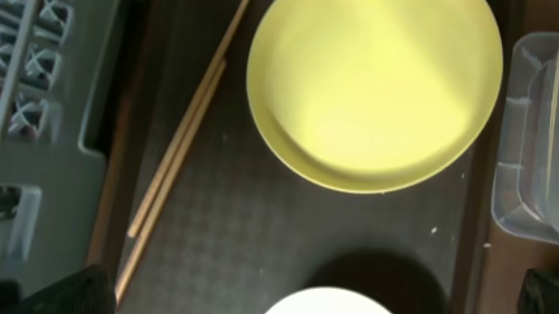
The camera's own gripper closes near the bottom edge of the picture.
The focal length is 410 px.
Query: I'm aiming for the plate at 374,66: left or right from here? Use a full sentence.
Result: Aligning the TCP with the plate at 374,66 requires a shift to the right.
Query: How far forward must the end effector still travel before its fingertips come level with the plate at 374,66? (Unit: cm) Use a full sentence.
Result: Moving straight along its axis, the tool tip reaches the level of the plate at 374,66 after 24.4 cm.
